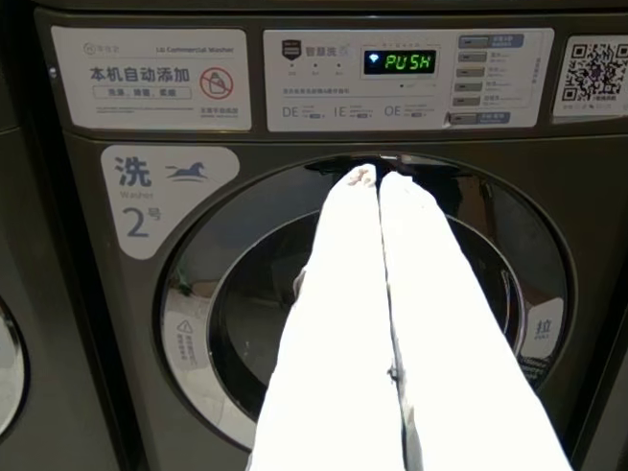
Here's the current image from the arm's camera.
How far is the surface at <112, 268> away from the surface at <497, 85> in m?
About 0.49 m
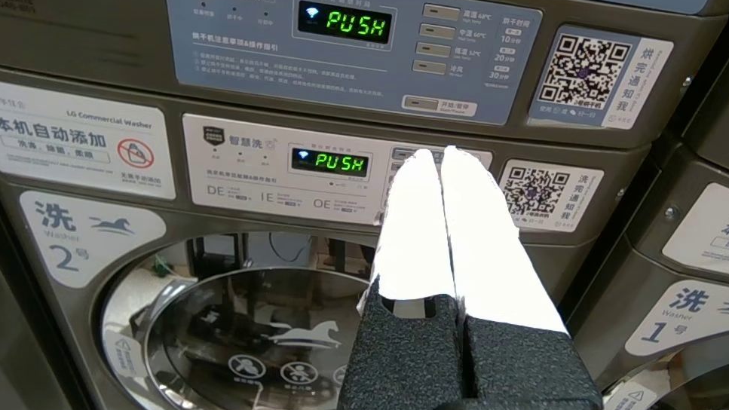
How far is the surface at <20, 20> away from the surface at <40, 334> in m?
About 0.54 m
